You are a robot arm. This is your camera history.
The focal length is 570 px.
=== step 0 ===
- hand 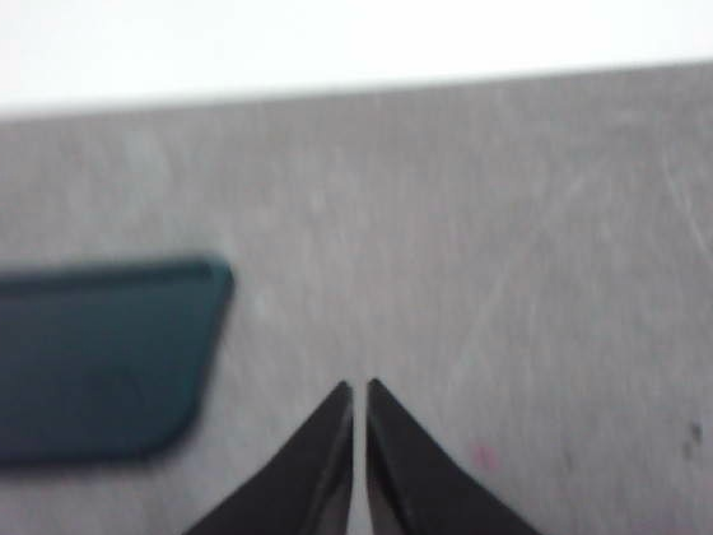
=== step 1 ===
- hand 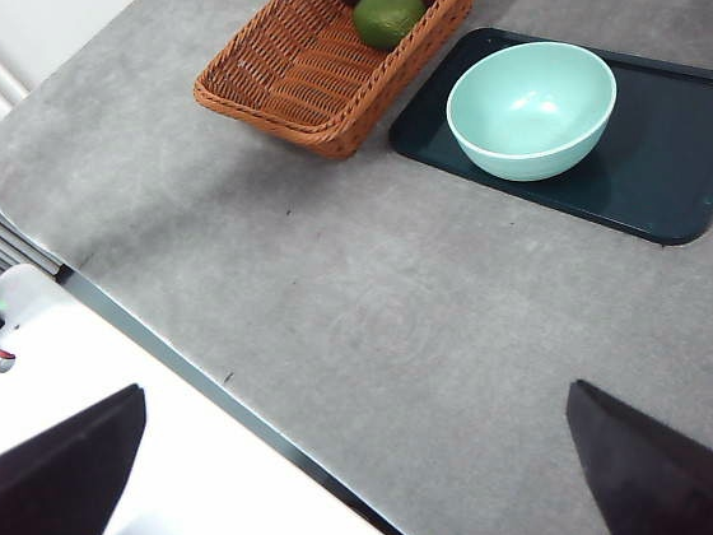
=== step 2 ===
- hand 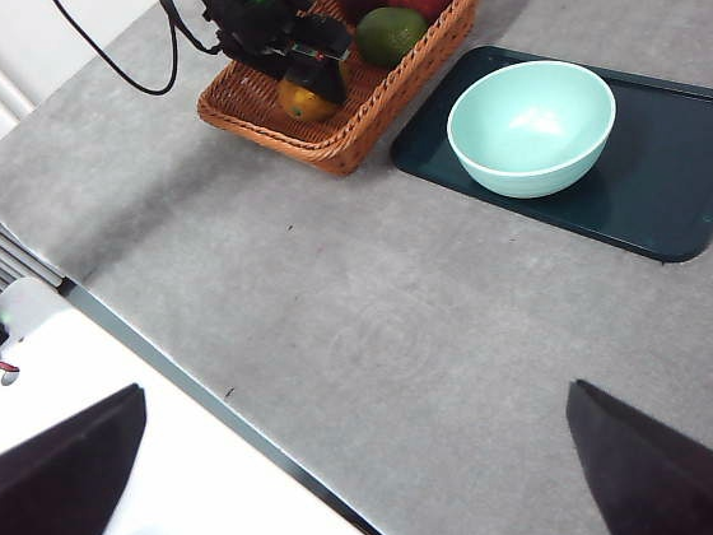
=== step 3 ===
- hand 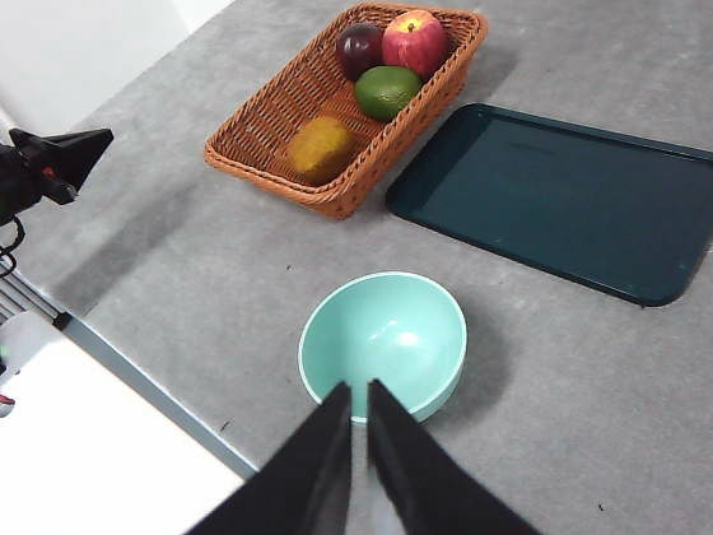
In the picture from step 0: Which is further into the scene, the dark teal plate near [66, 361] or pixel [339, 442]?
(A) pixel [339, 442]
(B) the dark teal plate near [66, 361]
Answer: B
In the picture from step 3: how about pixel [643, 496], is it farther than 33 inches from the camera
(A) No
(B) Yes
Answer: A
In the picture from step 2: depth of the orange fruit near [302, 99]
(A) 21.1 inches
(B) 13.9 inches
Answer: A
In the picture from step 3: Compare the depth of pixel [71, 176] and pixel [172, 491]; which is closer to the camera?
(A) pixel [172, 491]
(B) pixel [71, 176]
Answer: A
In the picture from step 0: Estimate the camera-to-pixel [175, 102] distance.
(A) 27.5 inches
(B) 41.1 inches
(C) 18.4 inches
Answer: A
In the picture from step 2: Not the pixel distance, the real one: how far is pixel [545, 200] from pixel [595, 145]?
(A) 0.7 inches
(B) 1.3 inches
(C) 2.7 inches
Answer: C
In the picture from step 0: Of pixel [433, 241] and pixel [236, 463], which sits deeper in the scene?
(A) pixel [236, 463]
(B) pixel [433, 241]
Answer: B
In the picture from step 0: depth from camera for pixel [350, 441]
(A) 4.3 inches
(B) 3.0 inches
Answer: A
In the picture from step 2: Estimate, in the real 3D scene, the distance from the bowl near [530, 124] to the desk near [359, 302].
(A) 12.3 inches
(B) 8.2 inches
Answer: B
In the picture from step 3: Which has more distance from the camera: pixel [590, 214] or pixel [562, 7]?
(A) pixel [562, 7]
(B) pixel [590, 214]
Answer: A
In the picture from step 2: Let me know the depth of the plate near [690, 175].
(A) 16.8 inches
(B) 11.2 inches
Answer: A
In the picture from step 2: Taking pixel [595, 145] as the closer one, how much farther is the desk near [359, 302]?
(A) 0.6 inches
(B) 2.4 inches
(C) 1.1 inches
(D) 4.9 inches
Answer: B
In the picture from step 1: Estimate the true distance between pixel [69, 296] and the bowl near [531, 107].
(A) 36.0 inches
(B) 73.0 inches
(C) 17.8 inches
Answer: C
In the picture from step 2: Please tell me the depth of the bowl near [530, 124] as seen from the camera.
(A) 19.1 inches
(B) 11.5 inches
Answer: A
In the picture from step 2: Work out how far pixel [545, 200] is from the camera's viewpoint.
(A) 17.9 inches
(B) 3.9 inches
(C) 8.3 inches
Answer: A
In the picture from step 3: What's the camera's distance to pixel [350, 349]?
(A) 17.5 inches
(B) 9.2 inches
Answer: A
